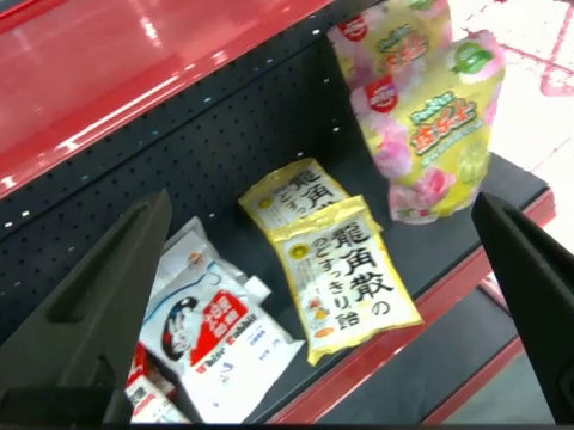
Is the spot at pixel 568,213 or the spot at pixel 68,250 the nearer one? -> spot at pixel 68,250
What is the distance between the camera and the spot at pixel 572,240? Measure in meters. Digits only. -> 0.992
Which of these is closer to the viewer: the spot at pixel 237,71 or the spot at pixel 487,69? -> spot at pixel 487,69
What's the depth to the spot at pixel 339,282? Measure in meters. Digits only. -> 0.466
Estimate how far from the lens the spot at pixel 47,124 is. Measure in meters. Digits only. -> 0.118
